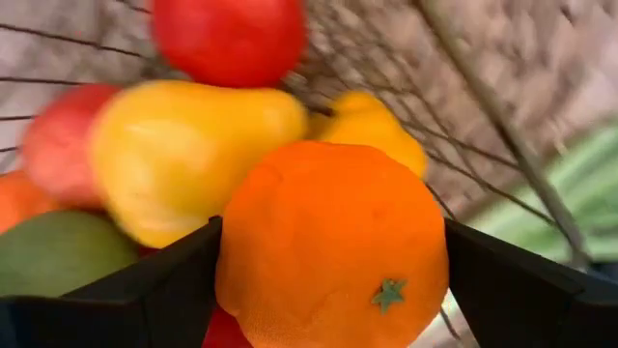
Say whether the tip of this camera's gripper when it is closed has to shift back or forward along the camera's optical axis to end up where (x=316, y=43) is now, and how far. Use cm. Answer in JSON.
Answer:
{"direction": "forward", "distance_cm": 8.7}

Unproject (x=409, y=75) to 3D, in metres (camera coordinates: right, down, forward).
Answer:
(0.067, -0.065, 0.203)

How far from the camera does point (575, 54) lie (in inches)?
7.73

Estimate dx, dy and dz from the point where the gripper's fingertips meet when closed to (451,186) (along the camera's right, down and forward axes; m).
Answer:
(0.097, -0.010, 0.125)

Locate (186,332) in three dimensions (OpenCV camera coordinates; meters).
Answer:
(-0.029, 0.037, 0.074)

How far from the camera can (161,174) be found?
0.113 meters

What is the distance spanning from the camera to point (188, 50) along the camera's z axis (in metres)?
0.130

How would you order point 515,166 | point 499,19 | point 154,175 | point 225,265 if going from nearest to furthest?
1. point 225,265
2. point 154,175
3. point 499,19
4. point 515,166

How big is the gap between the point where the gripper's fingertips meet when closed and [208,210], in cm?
5.1

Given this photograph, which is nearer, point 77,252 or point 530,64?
point 77,252

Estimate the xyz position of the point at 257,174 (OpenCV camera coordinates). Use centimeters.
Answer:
(-1.5, 0.0, 9.2)

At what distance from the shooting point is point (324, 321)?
0.244 ft

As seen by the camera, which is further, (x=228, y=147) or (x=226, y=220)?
(x=228, y=147)

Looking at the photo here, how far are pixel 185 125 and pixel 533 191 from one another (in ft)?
0.787

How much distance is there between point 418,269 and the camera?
3.20 inches

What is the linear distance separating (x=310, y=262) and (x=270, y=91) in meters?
0.082

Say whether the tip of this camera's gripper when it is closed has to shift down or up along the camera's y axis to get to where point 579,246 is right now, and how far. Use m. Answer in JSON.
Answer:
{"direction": "down", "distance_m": 0.034}

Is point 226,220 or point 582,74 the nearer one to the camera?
point 226,220

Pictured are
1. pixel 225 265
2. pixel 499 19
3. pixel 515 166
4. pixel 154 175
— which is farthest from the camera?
pixel 515 166

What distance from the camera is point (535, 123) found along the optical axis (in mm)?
214

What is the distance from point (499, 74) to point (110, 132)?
0.726 ft

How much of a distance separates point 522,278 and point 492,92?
0.175 m

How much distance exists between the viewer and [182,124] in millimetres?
111

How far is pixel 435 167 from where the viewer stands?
228 mm

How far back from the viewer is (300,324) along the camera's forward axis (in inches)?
2.92

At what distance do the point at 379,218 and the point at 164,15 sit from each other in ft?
0.399

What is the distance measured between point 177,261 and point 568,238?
27.0 centimetres
